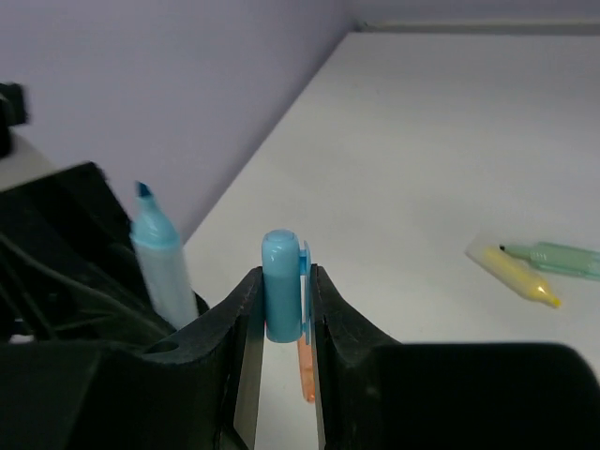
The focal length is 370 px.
- front-most of the matching blue cap at (278, 267), the green highlighter at (557, 258): The matching blue cap
- the yellow highlighter at (514, 275) camera depth: 0.371m
- the green highlighter at (557, 258) to the yellow highlighter at (514, 275) straight line: 0.042m
- the spot at pixel (445, 280) depth (from camera): 0.415m
